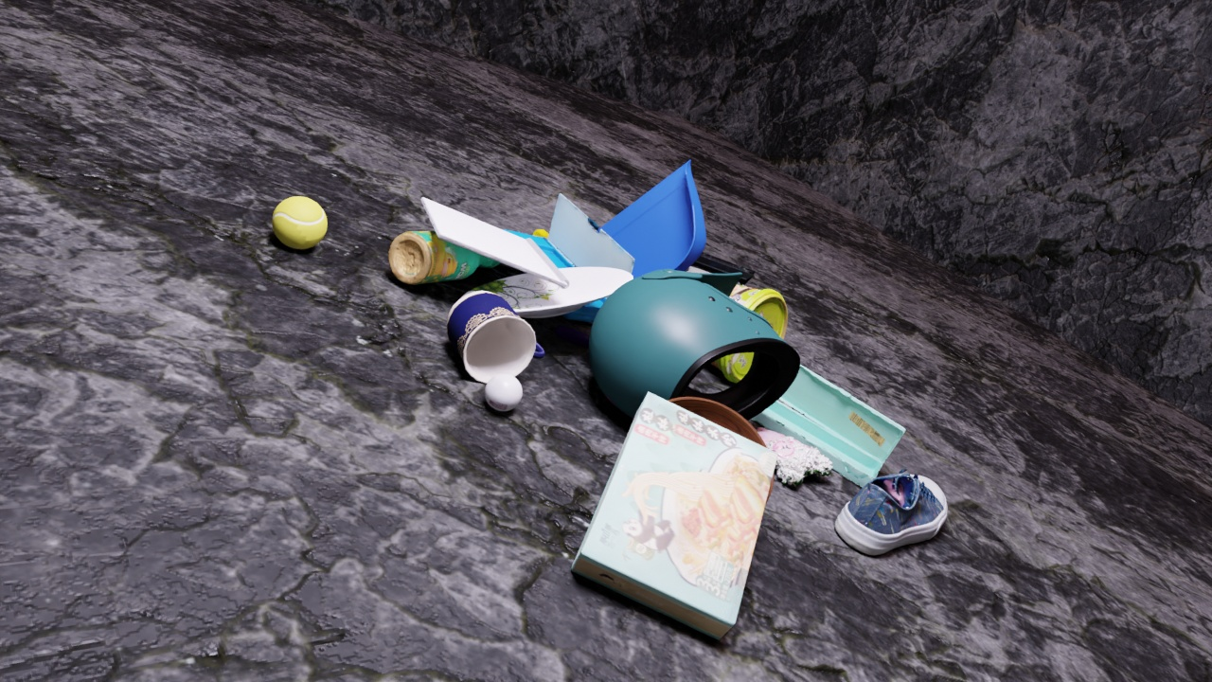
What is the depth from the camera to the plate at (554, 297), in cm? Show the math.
Edge pixels: (499, 295), (633, 276)
True span parallel to the image plane ≈ 17.9 cm
Apparent span = √((633 - 499)² + (295 - 276)²) = 135 px
Focal length ≈ 870 px
Distance from the camera = focal length · true span / apparent span = 870 · 17.9 / 135 = 115.4 cm
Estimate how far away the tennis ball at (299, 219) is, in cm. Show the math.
Edge pixels: (272, 222), (327, 222)
True span parallel to the image plane ≈ 7.0 cm
Apparent span = 327 - 272 = 55 px
Distance from the camera = focal length · true span / apparent span = 870 · 7.0 / 55 = 110.7 cm
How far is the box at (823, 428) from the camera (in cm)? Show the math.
Edge pixels: (781, 396), (885, 461)
True span parallel to the image plane ≈ 16.5 cm
Apparent span = √((885 - 781)² + (461 - 396)²) = 123 px
Distance from the camera = focal length · true span / apparent span = 870 · 16.5 / 123 = 116.7 cm
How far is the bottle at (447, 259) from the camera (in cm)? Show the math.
Edge pixels: (392, 273), (497, 263)
True span parallel to the image plane ≈ 14.5 cm
Apparent span = √((497 - 392)² + (273 - 263)²) = 105 px
Distance from the camera = focal length · true span / apparent span = 870 · 14.5 / 105 = 120.1 cm
